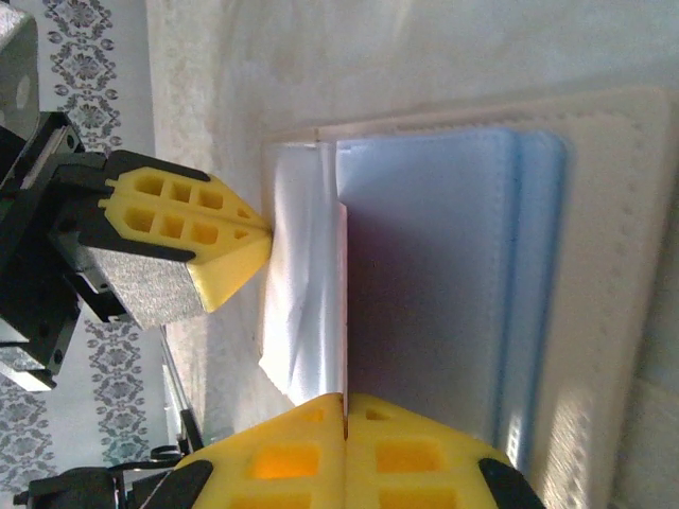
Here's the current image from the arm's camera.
**Question:** What distance is there between the spot at pixel (x=453, y=196) and the spot at pixel (x=296, y=320), in m? No need to be exact. Digits only.
**Answer:** 0.09

**Question:** Estimate how far from the lens the spot at pixel (x=100, y=461) is. (Unit: m) No need to be exact. Digits only.
**Answer:** 0.68

**Question:** The spot at pixel (x=100, y=461) to the spot at pixel (x=381, y=174), how far, in m? No need to be exact. Digits only.
**Answer:** 0.79

**Question:** Between the spot at pixel (x=493, y=28) and the spot at pixel (x=381, y=174), which is nearer the lens?
**Answer:** spot at pixel (x=493, y=28)

**Question:** What distance is there between the spot at pixel (x=493, y=28) and the spot at pixel (x=408, y=130), in m? No need to be exact. Digits only.
**Answer:** 0.03

**Question:** The spot at pixel (x=296, y=320) is less than 0.1 metres from camera, true? (yes/no)
**Answer:** no

**Question:** What's the depth to the spot at pixel (x=408, y=130), in m? No need to be exact. Digits only.
**Answer:** 0.10

